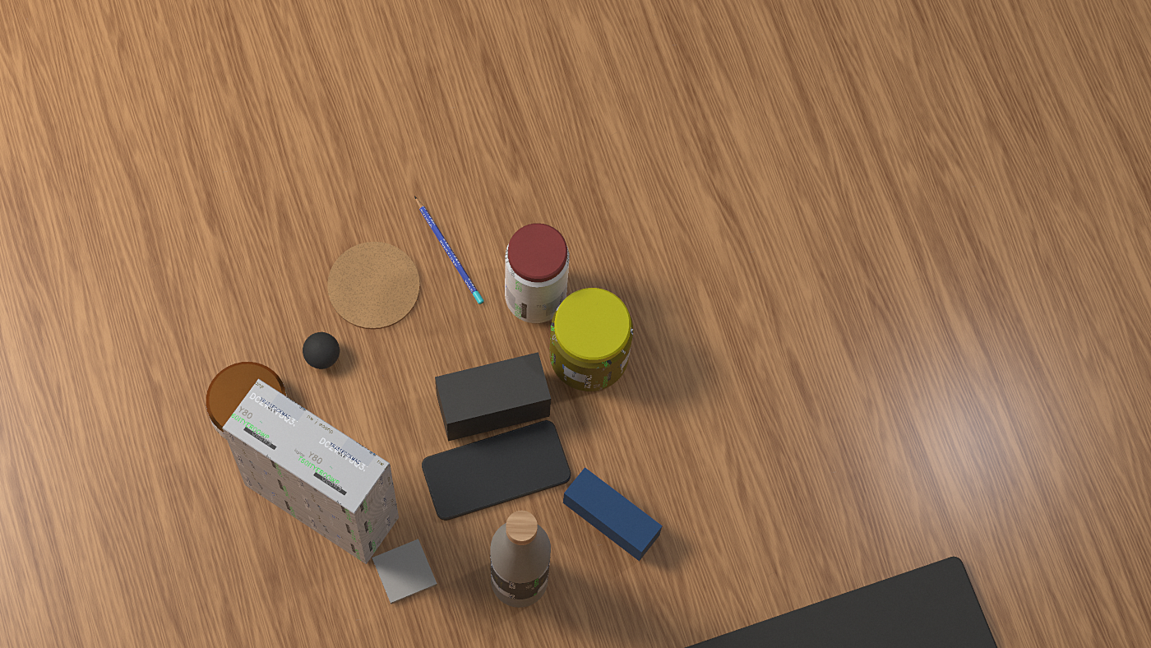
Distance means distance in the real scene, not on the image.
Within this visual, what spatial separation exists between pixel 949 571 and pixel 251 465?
735 mm

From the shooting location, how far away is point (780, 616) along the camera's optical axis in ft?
7.805

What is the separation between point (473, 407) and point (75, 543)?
44.1 cm

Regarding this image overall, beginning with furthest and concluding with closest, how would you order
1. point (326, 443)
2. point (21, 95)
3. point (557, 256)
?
point (21, 95) > point (557, 256) > point (326, 443)

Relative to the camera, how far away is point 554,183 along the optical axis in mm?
2543

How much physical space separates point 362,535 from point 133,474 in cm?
29.0

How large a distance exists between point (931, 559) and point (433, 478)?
0.534 m

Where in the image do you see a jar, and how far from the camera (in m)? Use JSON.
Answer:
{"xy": [536, 272], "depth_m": 2.358}

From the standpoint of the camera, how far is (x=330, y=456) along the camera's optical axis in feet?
7.249

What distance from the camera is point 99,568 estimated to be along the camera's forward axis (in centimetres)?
238.4

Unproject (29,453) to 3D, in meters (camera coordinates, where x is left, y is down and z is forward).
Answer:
(0.579, 0.137, 2.422)

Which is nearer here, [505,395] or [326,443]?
[326,443]

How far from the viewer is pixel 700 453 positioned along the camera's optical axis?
2.446m

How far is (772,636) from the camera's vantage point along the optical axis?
237.2cm

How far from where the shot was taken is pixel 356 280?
8.180 feet

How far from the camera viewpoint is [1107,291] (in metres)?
2.522

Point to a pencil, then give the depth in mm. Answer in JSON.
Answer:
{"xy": [450, 252], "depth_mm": 2505}

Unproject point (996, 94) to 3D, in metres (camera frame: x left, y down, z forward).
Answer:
(-0.478, -0.260, 2.596)
